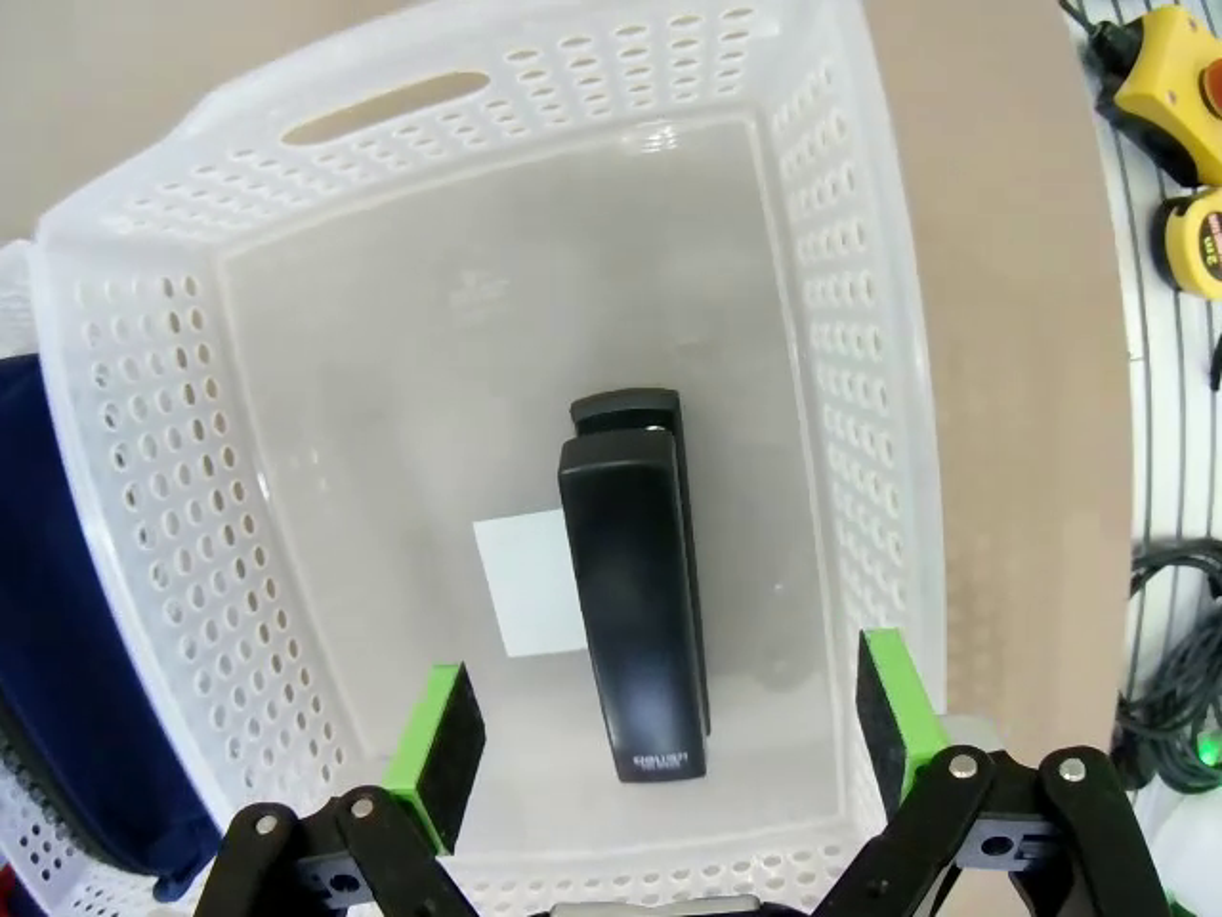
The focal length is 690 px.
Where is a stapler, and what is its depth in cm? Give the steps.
Pixel: (634, 602)
Opposite edges: (578, 592), (696, 580)
Span in pixels = sqrt((696 - 578)^2 + (592 - 580)^2) = 119 px
Actual span: about 3.1 cm
Depth = focal length * actual span / span in pixels = 690 * 3.1 / 119 = 18.0 cm
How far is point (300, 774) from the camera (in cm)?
21.3
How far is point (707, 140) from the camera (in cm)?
18.5
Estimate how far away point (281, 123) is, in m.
0.132
